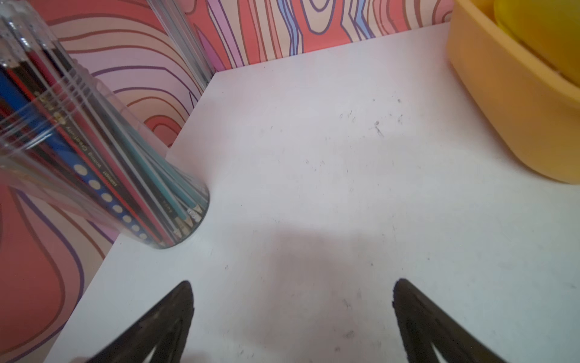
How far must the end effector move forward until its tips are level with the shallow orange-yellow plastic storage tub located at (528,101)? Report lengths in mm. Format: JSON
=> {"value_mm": 81}
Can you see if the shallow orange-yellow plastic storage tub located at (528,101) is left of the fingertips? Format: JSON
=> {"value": false}
